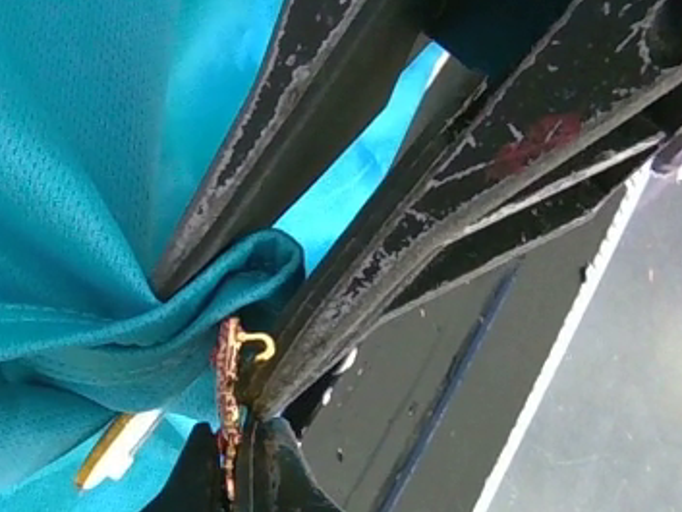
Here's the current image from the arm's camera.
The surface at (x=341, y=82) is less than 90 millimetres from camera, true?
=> No
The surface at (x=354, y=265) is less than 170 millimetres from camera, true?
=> Yes
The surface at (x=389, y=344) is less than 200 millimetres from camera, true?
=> No
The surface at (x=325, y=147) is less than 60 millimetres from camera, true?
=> No
